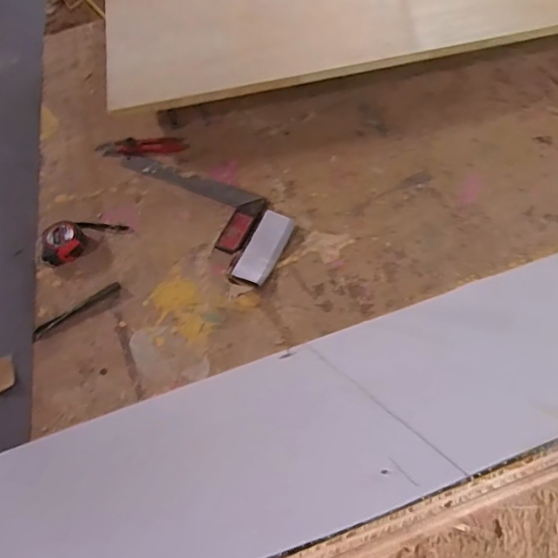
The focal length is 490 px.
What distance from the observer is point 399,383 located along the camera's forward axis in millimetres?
425

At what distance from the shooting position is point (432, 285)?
30.87 inches

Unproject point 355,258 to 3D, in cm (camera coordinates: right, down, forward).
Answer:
(12.8, -3.5, 81.2)

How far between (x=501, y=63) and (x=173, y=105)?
705mm

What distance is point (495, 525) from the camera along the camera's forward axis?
4.538 ft

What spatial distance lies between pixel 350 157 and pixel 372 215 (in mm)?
146

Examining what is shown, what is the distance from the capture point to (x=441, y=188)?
2.881ft

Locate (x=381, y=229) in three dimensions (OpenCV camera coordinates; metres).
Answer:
(0.178, -0.086, 0.842)

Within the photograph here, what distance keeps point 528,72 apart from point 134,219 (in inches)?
34.46

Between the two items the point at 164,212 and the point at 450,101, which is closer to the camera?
the point at 164,212

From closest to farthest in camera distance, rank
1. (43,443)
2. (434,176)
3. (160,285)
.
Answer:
1. (43,443)
2. (160,285)
3. (434,176)

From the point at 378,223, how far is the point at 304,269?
16.2 cm

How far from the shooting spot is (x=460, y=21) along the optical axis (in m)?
1.000

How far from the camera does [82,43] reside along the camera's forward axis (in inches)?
43.91

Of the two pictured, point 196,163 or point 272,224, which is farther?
point 196,163

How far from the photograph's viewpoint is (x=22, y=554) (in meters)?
0.712

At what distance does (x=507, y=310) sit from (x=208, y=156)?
62.2 centimetres

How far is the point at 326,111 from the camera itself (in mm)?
997

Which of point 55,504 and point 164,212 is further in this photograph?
point 164,212

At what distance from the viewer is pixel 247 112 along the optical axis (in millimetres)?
1005

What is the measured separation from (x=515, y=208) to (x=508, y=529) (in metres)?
1.007

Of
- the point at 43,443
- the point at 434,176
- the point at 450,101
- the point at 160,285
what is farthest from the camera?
the point at 450,101

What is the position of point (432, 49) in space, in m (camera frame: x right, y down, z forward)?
(0.296, -0.443, 0.931)
